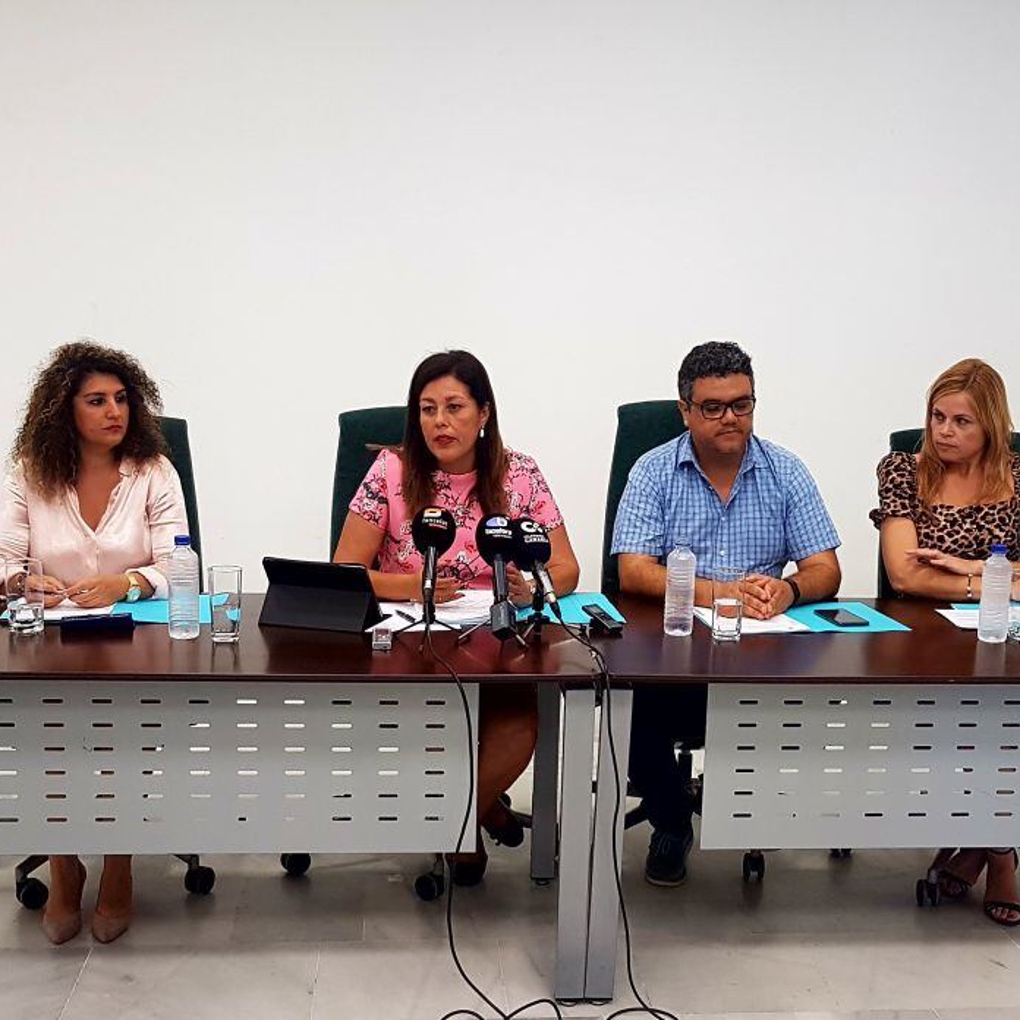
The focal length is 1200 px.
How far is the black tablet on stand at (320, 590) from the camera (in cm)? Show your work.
Edge pixels: (261, 607), (382, 618)
Actual size parallel to the image plane ≈ 24.0 cm
Apparent size = √((382 - 261)² + (618 - 607)²) = 121 px
Distance from the camera = focal length × actual size / apparent size = 1200 × 24.0 / 121 = 238.0 cm
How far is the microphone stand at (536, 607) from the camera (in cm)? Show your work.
Edge pixels: (539, 574), (528, 647)
Actual size parallel to the image plane ≈ 13.9 cm
Apparent size = √((539 - 528)² + (647 - 574)²) = 74 px
Distance from the camera = focal length × actual size / apparent size = 1200 × 13.9 / 74 = 225.4 cm
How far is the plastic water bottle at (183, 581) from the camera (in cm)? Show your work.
Edge pixels: (183, 534), (182, 640)
Actual size parallel to the image plane ≈ 20.1 cm
Apparent size = √((183 - 182)² + (640 - 534)²) = 106 px
Distance from the camera = focal length × actual size / apparent size = 1200 × 20.1 / 106 = 227.5 cm
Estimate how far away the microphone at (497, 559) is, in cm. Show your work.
Edge pixels: (496, 515), (498, 638)
Actual size parallel to the image plane ≈ 22.6 cm
Apparent size = √((498 - 496)² + (638 - 515)²) = 123 px
Distance from the camera = focal length × actual size / apparent size = 1200 × 22.6 / 123 = 220.5 cm
